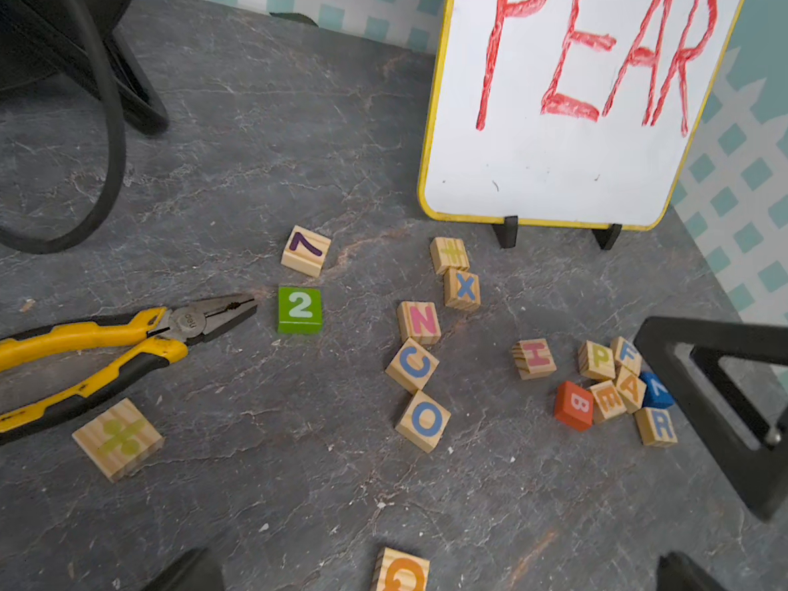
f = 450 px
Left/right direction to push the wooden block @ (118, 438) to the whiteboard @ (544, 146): right.
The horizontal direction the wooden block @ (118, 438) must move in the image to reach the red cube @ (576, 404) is right.
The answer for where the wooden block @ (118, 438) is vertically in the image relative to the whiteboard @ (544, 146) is down.
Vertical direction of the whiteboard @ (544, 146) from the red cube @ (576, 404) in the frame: up
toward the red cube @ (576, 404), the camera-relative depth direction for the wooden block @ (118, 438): farther
